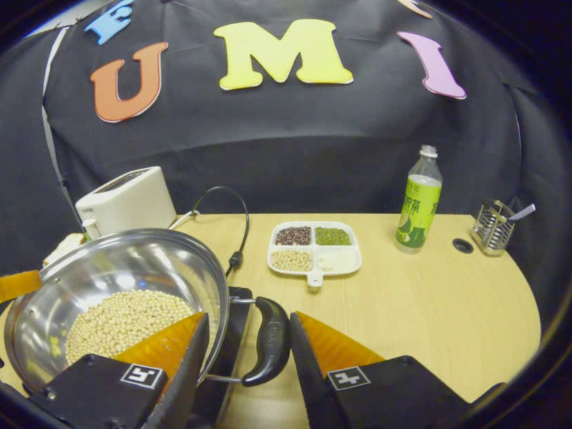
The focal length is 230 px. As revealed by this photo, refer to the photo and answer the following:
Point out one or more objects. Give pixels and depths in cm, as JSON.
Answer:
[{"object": "divided dish", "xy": [314, 249], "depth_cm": 37.8}, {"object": "desk", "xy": [428, 309], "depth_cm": 24.8}, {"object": "shiny silver pot", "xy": [117, 280], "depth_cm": 22.5}, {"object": "bottle", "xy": [418, 201], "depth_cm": 32.5}]

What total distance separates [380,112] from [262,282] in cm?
56.6

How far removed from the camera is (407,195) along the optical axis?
34.5 cm

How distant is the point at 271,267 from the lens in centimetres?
34.6

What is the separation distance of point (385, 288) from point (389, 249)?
11.3 cm

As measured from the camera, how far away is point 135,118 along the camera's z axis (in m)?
0.482

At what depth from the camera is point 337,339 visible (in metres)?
0.102

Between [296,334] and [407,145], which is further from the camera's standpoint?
[407,145]

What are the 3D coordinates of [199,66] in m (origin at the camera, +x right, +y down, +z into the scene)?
(-0.216, -0.489, 0.461)

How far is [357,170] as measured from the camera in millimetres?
589

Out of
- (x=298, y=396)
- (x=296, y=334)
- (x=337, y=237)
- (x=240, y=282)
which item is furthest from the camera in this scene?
(x=337, y=237)

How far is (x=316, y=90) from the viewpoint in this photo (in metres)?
0.509

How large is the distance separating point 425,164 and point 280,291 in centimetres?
33.1

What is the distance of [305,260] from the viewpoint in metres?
0.361

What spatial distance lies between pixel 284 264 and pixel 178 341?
0.268 meters

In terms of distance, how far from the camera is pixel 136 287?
22.8cm

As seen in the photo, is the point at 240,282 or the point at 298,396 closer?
the point at 298,396

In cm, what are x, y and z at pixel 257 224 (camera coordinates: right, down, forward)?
(-6.3, 2.6, 48.7)
